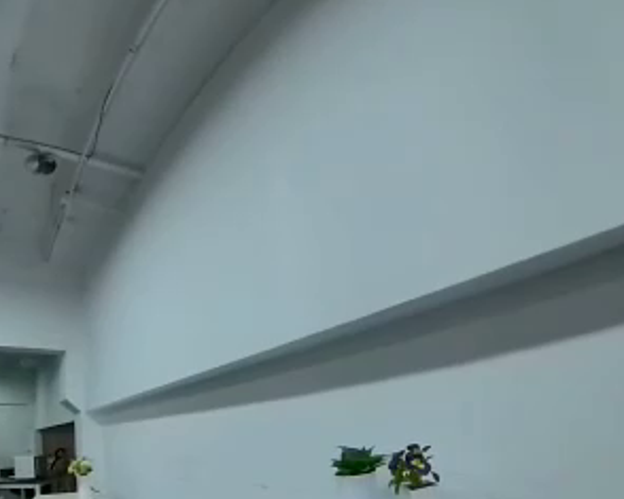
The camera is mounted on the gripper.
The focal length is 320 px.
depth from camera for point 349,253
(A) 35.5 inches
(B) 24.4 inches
(A)
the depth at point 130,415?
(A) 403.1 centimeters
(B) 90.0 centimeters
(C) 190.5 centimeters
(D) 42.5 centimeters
(C)
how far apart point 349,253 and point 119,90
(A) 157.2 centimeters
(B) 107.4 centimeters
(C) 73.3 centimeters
(A)
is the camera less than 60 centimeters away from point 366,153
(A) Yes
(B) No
(B)
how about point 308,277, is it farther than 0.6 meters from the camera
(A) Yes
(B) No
(A)
